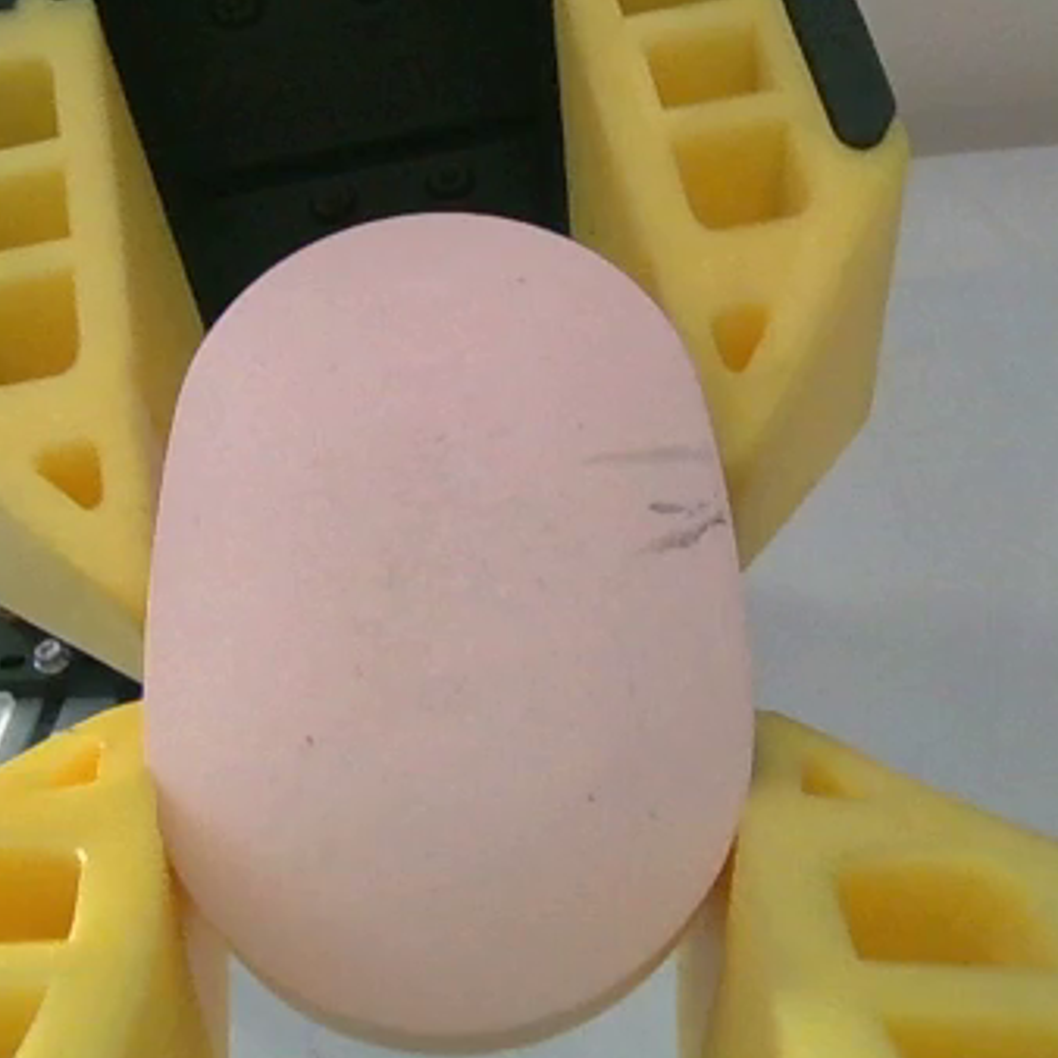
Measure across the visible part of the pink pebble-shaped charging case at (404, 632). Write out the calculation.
Physical span ≈ 3.8 cm
Opposite edges: (147, 642), (742, 621)
Apparent span = √((742 - 147)² + (642 - 621)²) = 595 px
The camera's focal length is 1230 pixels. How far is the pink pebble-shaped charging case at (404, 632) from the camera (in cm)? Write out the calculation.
Depth = focal length × physical span / apparent span = 1230 × 3.8 / 595 = 7.9 cm
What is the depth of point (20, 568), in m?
0.097
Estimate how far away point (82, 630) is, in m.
0.097
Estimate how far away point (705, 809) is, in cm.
7.4
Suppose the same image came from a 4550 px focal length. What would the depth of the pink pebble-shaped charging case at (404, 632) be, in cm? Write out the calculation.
Depth = focal length × physical span / apparent span = 4550 × 3.8 / 595 = 29.1 cm
